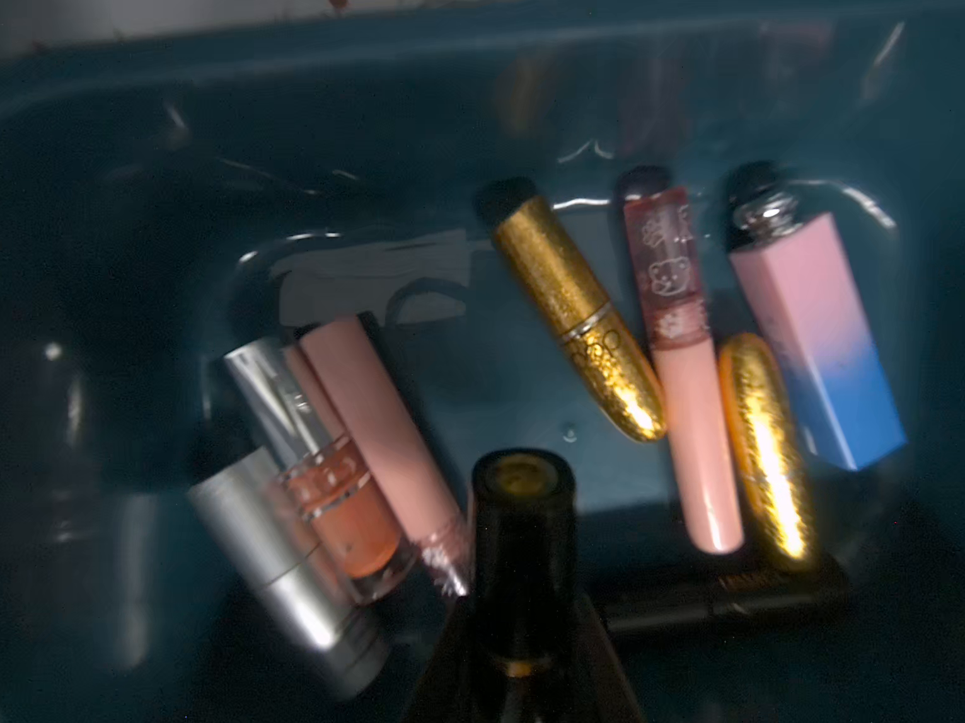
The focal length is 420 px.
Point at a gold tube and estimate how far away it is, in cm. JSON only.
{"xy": [770, 463], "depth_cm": 12.4}
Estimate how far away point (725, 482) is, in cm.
12.6
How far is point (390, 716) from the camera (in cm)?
12.0
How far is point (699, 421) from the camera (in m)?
0.121
